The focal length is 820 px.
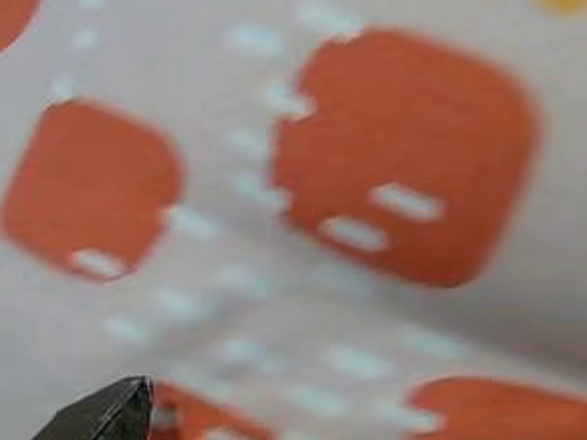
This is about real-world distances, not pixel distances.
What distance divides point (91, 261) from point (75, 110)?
0.022 meters

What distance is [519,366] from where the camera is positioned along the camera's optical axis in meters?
0.106

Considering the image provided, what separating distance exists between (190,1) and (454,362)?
60mm

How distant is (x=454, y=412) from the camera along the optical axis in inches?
4.17

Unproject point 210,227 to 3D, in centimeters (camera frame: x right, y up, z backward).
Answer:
(-1.1, -0.1, -11.4)

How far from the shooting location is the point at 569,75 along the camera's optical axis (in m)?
0.094

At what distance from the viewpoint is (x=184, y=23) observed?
11.3cm

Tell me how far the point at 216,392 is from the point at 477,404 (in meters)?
0.036

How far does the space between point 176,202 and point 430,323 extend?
39mm

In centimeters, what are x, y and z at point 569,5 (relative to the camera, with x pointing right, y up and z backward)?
(3.2, 2.4, -9.5)

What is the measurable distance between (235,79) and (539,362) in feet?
0.178

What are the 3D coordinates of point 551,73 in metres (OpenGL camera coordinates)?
(0.030, 0.017, -0.095)

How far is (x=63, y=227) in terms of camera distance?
0.121 metres

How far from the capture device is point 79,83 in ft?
0.397

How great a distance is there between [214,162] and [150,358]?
0.030m

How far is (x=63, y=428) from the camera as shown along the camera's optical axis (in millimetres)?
90

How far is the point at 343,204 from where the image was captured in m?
0.106

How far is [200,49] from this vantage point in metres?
0.112
